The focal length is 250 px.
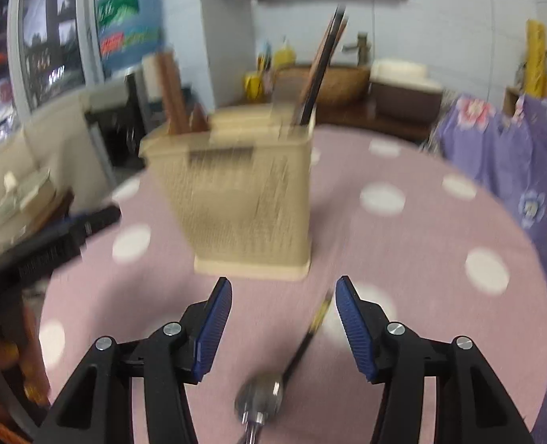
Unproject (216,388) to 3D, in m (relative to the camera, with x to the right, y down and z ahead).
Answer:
(-0.050, 0.141, 0.169)

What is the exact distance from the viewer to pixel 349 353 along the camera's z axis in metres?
0.183

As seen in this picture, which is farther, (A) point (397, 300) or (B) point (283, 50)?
(B) point (283, 50)

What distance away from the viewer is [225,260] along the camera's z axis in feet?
0.847

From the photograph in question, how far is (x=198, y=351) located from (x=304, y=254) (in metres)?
0.176

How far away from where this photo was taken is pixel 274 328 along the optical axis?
21.2 cm

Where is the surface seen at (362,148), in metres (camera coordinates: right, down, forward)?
(0.191, -0.159, 0.486)

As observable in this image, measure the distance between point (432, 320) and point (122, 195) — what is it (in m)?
0.553

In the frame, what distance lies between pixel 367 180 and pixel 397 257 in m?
0.171

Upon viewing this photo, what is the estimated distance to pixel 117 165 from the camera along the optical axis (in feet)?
3.094

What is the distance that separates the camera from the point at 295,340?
0.654 feet

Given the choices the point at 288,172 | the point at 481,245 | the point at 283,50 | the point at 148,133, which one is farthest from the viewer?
the point at 283,50

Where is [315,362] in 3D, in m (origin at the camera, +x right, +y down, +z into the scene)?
(0.034, 0.119, 0.181)

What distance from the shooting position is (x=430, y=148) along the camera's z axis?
607mm

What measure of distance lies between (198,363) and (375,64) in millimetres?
776

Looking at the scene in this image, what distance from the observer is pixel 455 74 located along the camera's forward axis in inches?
28.33

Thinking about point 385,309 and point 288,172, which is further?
point 385,309

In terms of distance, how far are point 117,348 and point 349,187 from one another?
0.369 meters

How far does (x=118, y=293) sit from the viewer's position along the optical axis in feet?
0.828

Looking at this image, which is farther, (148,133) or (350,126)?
(148,133)

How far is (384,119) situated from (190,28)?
0.799 metres

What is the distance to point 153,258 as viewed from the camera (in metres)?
0.296

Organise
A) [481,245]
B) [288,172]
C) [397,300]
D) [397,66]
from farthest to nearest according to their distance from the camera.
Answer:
1. [397,66]
2. [481,245]
3. [397,300]
4. [288,172]
